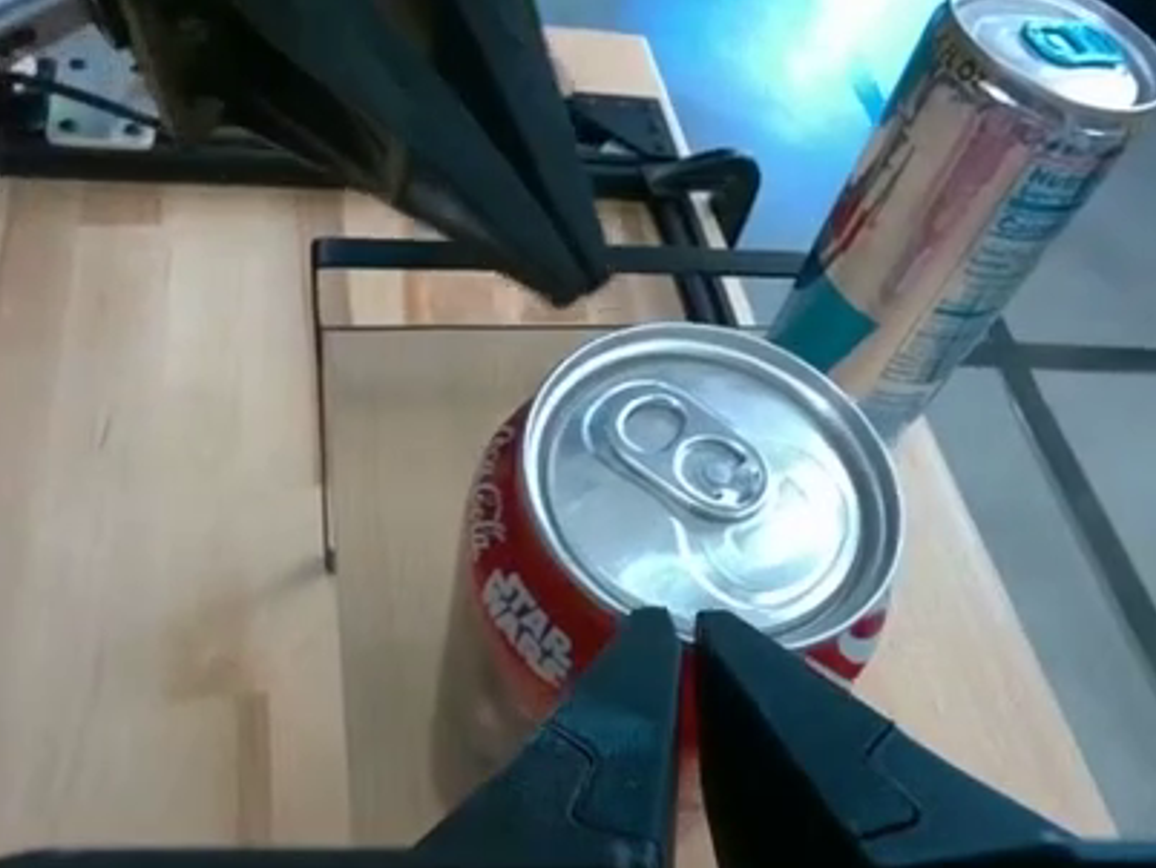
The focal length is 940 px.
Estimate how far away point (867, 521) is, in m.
0.141
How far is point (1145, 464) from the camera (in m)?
1.835
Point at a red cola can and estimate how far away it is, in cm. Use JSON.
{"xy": [688, 492], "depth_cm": 13.4}
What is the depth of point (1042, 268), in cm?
213.7
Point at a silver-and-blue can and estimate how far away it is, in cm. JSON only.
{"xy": [1033, 84], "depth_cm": 19.1}
